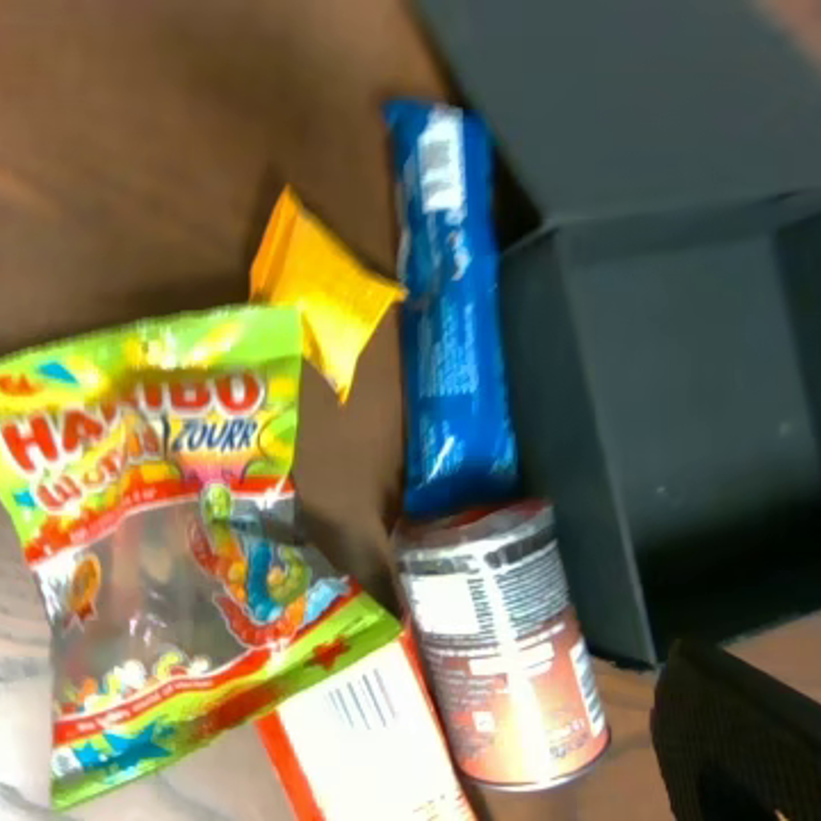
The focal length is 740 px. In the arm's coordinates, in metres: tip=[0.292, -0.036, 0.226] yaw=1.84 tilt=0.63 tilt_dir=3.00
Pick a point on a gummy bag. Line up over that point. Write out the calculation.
Gummy bag: pixel (128, 425)
Going straight down, the gripper lands at: (162, 555)
Error right in the image ≈ -0.014 m
Error up in the image ≈ 0.050 m
Image right, in the arm's axes = (cos(yaw), sin(yaw)) = (cos(1.84), sin(1.84)) = (-0.266, 0.964)
Image up, in the arm's axes = (-sin(yaw), cos(yaw)) = (-0.964, -0.266)
Move = error right × image right + error up × image up = -0.014 × (-0.266, 0.964) + 0.050 × (-0.964, -0.266) = (-0.044, -0.027) m
Target = tip + move = (0.292, -0.036) + (-0.044, -0.027) = (0.248, -0.063) m
Length of the move = √((-0.044)² + (-0.027)²) = 0.052 m
Lined up already (within 0.02 m)? 0.052 ≥ 0.02, so no
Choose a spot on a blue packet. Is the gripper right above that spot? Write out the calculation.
Blue packet: pixel (457, 436)
Going straight down, the gripper lands at: (162, 555)
Error right in the image ≈ 0.122 m
Error up in the image ≈ 0.049 m
Image right, in the arm's axes = (cos(yaw), sin(yaw)) = (cos(1.84), sin(1.84)) = (-0.266, 0.964)
Image up, in the arm's axes = (-sin(yaw), cos(yaw)) = (-0.964, -0.266)
Move = error right × image right + error up × image up = 0.122 × (-0.266, 0.964) + 0.049 × (-0.964, -0.266) = (-0.080, 0.105) m
Target = tip + move = (0.292, -0.036) + (-0.080, 0.105) = (0.212, 0.069) m
Length of the move = √((-0.080)² + 0.105²) = 0.132 m
Lined up (within 0.02 m)? 0.132 ≥ 0.02, so no
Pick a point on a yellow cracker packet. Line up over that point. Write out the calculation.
Yellow cracker packet: pixel (311, 277)
Going straight down, the gripper lands at: (162, 555)
Error right in the image ≈ 0.056 m
Error up in the image ≈ 0.113 m
Image right, in the arm's axes = (cos(yaw), sin(yaw)) = (cos(1.84), sin(1.84)) = (-0.266, 0.964)
Image up, in the arm's axes = (-sin(yaw), cos(yaw)) = (-0.964, -0.266)
Move = error right × image right + error up × image up = 0.056 × (-0.266, 0.964) + 0.113 × (-0.964, -0.266) = (-0.124, 0.024) m
Target = tip + move = (0.292, -0.036) + (-0.124, 0.024) = (0.168, -0.012) m
Length of the move = √((-0.124)² + 0.024²) = 0.126 m
Lined up already (within 0.02 m)? 0.126 ≥ 0.02, so no
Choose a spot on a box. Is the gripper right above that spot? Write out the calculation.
Box: pixel (737, 413)
Going straight down, the gripper lands at: (162, 555)
Error right in the image ≈ 0.305 m
Error up in the image ≈ 0.069 m
Image right, in the arm's axes = (cos(yaw), sin(yaw)) = (cos(1.84), sin(1.84)) = (-0.266, 0.964)
Image up, in the arm's axes = (-sin(yaw), cos(yaw)) = (-0.964, -0.266)
Move = error right × image right + error up × image up = 0.305 × (-0.266, 0.964) + 0.069 × (-0.964, -0.266) = (-0.148, 0.276) m
Target = tip + move = (0.292, -0.036) + (-0.148, 0.276) = (0.144, 0.240) m
Length of the move = √((-0.148)² + 0.276²) = 0.313 m
Lined up (within 0.02 m)? 0.313 ≥ 0.02, so no
